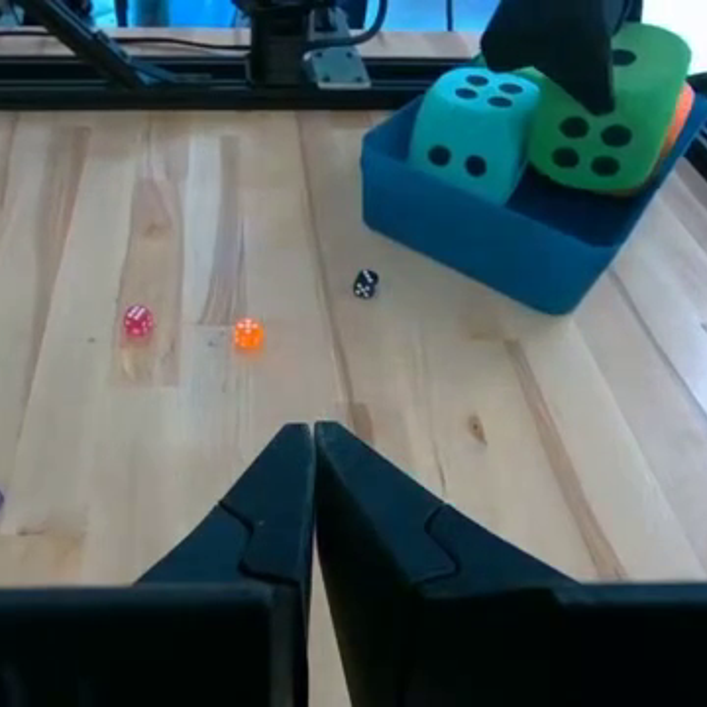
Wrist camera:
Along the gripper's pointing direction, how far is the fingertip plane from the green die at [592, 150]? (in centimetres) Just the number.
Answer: 34.7
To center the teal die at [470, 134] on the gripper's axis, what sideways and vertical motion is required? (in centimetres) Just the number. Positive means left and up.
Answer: -13.5, 4.0
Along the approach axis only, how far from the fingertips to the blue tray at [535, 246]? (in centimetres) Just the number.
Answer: 30.8
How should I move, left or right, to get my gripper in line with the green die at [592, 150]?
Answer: right
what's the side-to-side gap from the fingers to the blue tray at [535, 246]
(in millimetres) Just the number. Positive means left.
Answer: -161
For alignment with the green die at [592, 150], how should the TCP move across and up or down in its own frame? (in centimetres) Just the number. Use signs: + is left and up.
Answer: -20.6, 3.2
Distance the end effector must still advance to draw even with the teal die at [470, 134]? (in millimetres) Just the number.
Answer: 382
